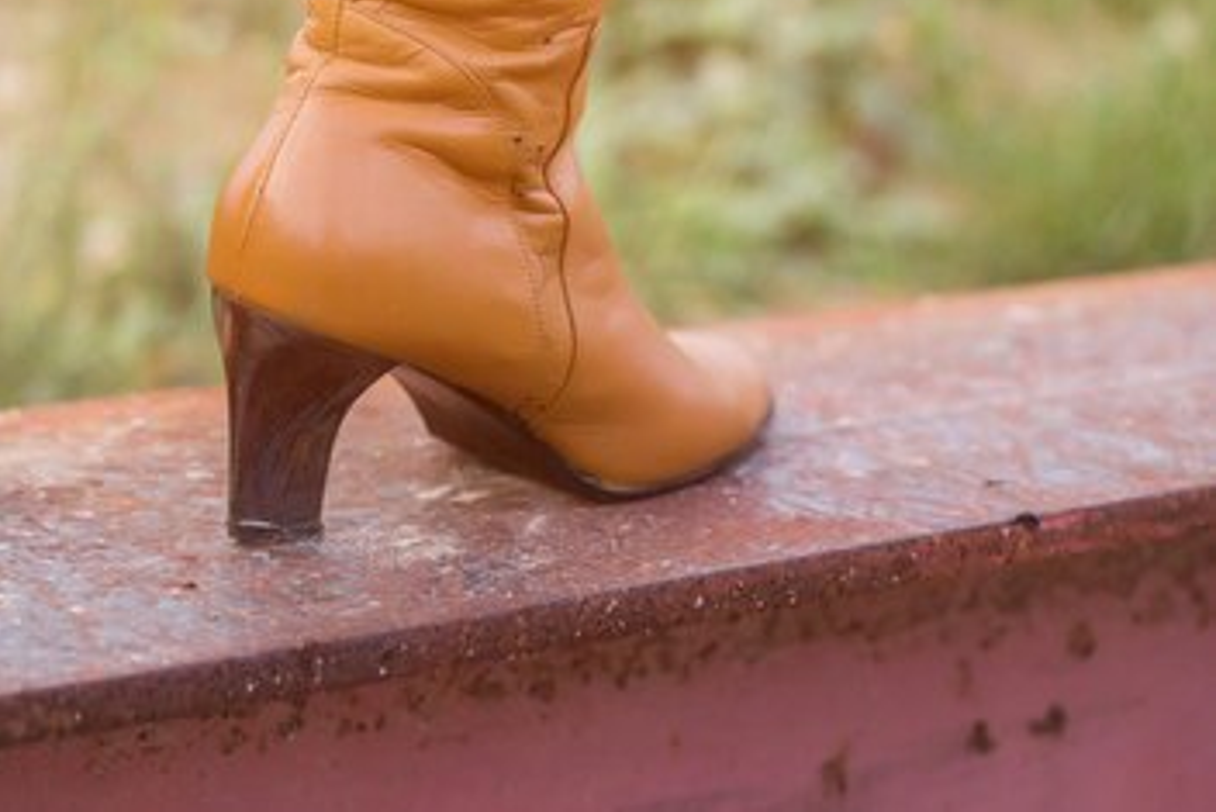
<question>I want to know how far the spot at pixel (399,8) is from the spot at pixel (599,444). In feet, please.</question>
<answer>0.5 feet.</answer>
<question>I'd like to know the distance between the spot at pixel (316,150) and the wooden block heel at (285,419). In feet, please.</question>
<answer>0.3 feet.</answer>
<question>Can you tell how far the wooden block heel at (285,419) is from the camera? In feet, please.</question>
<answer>4.1 feet.</answer>
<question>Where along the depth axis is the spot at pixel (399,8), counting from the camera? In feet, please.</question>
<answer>4.0 feet.</answer>
